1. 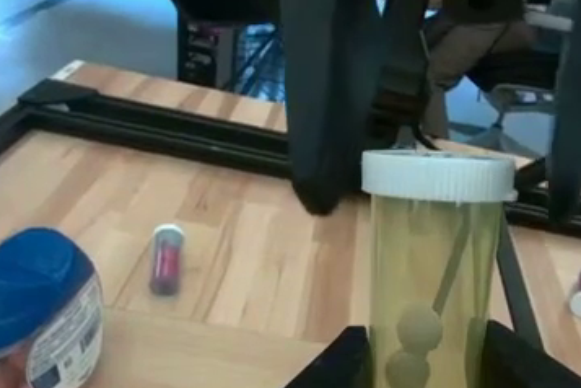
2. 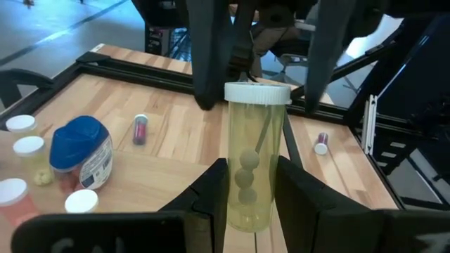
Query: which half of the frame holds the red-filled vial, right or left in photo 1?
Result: Left.
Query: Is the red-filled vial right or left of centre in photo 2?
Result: Left.
